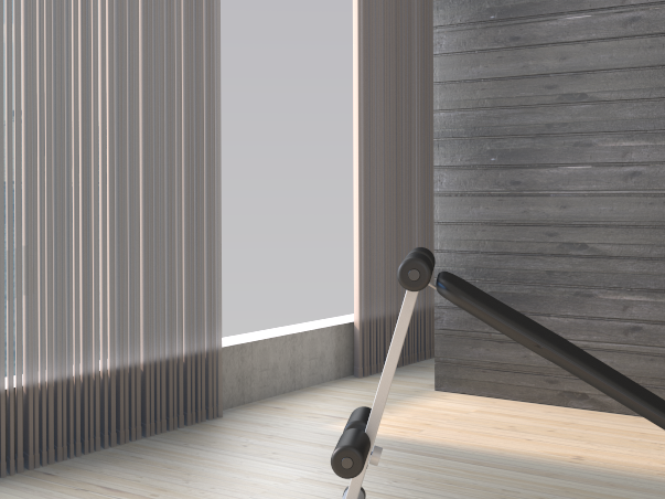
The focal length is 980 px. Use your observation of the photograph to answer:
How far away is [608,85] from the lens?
12.6 ft

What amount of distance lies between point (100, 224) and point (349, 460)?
1586 mm

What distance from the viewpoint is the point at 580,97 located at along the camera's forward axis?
393 centimetres

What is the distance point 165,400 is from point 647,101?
2207 mm

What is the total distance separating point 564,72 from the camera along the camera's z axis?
3968 mm

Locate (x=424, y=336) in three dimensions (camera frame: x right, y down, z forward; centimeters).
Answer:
(49, 46, 524)

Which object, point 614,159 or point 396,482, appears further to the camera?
point 614,159

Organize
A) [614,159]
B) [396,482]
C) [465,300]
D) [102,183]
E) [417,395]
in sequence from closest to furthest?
[465,300], [396,482], [102,183], [614,159], [417,395]

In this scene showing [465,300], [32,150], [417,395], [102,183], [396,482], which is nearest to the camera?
[465,300]

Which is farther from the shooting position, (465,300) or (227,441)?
(227,441)

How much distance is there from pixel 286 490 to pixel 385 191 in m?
2.15

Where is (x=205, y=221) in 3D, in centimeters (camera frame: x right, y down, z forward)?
(-50, -11, 396)

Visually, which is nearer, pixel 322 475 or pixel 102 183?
pixel 322 475

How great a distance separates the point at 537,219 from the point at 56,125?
1.95 metres

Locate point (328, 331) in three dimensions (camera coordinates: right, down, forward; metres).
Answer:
(-0.02, 0.39, 4.69)

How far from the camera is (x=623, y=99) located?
3.82m

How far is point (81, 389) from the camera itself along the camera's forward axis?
355cm

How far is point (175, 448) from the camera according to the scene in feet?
11.7

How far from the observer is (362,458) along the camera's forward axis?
2383 mm

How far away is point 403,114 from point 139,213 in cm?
180

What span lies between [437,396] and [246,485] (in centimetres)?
141

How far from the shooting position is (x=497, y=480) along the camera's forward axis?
307 cm

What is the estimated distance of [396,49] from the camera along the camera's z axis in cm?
493
